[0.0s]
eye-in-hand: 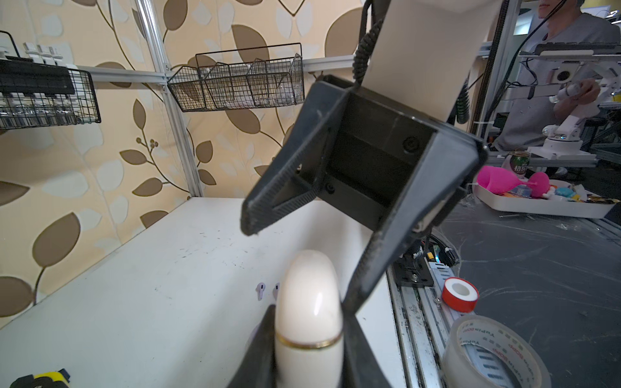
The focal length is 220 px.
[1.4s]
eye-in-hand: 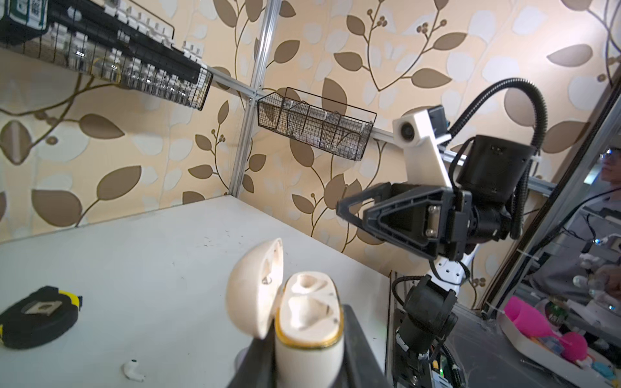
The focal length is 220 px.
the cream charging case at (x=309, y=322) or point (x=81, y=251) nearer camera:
The cream charging case at (x=309, y=322).
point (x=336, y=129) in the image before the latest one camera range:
12 centimetres.
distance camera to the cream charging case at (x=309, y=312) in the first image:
6 centimetres.
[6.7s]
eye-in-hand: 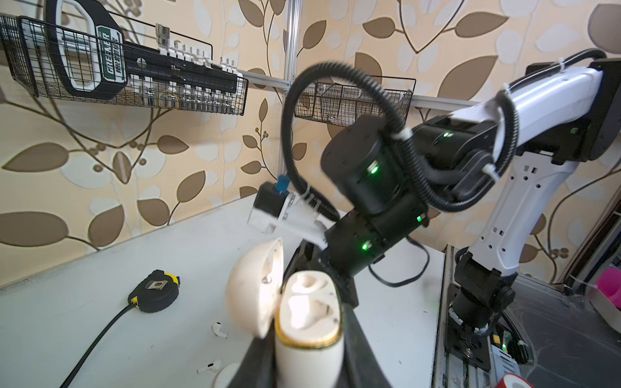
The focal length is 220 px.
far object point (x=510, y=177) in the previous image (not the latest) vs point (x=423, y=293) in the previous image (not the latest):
Point (x=423, y=293) in the previous image (not the latest).
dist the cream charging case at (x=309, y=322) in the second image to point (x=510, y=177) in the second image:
28 centimetres.
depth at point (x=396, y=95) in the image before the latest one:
70 centimetres.
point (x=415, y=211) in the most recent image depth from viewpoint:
20 centimetres.
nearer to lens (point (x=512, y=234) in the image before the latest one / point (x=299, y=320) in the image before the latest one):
Point (x=299, y=320) in the image before the latest one.
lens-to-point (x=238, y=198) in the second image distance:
100 centimetres.
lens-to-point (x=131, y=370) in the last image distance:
31 centimetres.
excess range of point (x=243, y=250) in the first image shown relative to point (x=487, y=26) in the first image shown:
46 centimetres.
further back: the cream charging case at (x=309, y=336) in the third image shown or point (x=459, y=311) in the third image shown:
Point (x=459, y=311) in the third image shown.
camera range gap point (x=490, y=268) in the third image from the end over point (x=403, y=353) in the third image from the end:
12 centimetres.
